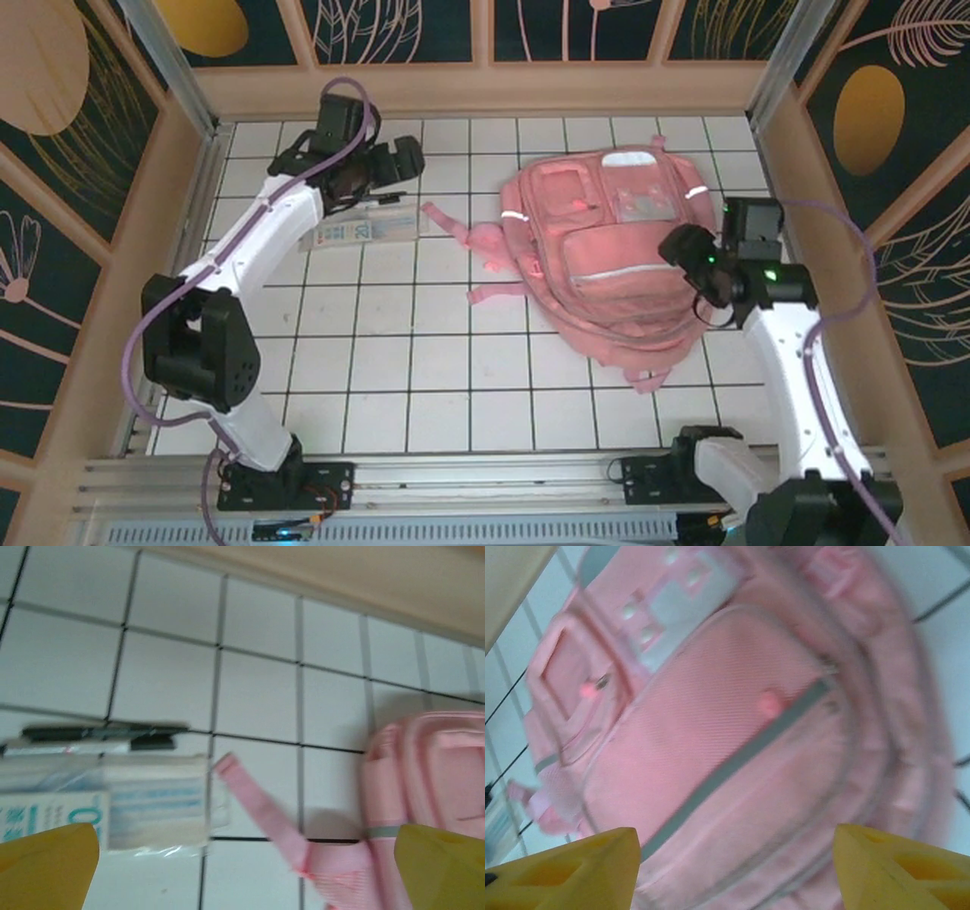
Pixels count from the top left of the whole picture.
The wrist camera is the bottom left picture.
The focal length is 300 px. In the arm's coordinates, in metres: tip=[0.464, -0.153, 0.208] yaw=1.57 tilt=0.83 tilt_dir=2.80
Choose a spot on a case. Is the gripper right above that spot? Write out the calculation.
Case: at (113, 800)
Where the gripper would land: (168, 829)
Gap right in the picture ≈ -0.049 m
Gap up in the picture ≈ 0.024 m
Picture right, in the arm's axes = (cos(yaw), sin(yaw)) = (cos(1.57), sin(1.57)) = (0.001, 1.000)
Picture up, in the arm's axes = (-sin(yaw), cos(yaw)) = (-1.000, 0.001)
Move = gap right · picture right + gap up · picture up = -0.049 · (0.001, 1.000) + 0.024 · (-1.000, 0.001) = (-0.024, -0.049) m
Target = tip + move = (0.464, -0.153) + (-0.024, -0.049) = (0.440, -0.202) m
Distance to move = √((-0.024)² + (-0.049)²) = 0.055 m
Lined up (within 0.02 m)? 0.055 ≥ 0.02, so no
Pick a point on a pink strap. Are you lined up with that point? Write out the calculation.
Pink strap: at (262, 815)
Where the gripper would land: (168, 829)
Gap right in the picture ≈ 0.091 m
Gap up in the picture ≈ 0.014 m
Picture right, in the arm's axes = (cos(yaw), sin(yaw)) = (cos(1.57), sin(1.57)) = (0.001, 1.000)
Picture up, in the arm's axes = (-sin(yaw), cos(yaw)) = (-1.000, 0.001)
Move = gap right · picture right + gap up · picture up = 0.091 · (0.001, 1.000) + 0.014 · (-1.000, 0.001) = (-0.014, 0.091) m
Target = tip + move = (0.464, -0.153) + (-0.014, 0.091) = (0.450, -0.062) m
Distance to move = √((-0.014)² + 0.091²) = 0.092 m
Lined up (within 0.02 m)? 0.092 ≥ 0.02, so no
